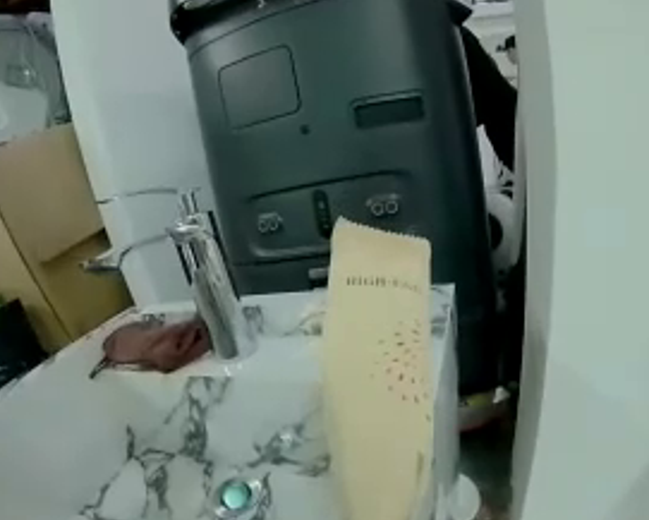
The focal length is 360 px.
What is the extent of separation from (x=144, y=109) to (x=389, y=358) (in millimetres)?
922

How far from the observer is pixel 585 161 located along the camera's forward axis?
25.8 cm

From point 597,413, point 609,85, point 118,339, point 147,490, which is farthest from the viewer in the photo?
point 118,339

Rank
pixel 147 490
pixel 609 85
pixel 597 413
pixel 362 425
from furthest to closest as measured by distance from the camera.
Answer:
pixel 147 490 > pixel 597 413 > pixel 609 85 > pixel 362 425

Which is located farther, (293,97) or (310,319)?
(293,97)

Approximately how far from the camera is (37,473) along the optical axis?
30.8 cm

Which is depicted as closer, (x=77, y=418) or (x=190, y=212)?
(x=190, y=212)

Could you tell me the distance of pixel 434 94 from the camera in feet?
1.98

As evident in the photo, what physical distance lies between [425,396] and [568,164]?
0.860 feet

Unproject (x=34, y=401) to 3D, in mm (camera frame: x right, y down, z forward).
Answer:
(-335, 139, 338)

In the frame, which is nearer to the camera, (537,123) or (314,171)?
(537,123)

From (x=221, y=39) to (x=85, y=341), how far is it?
1.913 feet

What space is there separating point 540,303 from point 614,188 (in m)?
0.16

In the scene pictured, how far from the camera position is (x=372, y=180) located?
65.2cm

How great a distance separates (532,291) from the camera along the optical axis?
0.41 metres

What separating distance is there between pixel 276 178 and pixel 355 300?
0.62 m

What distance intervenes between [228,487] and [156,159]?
0.76 meters

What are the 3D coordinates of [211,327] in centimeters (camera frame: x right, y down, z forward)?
(-11.6, 6.5, 36.3)

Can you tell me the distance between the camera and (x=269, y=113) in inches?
26.59

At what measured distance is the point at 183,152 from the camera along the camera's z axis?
36.74 inches

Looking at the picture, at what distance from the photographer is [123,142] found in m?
0.77

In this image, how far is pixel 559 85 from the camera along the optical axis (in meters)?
0.25

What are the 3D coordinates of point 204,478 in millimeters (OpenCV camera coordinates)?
(-147, 245, 364)
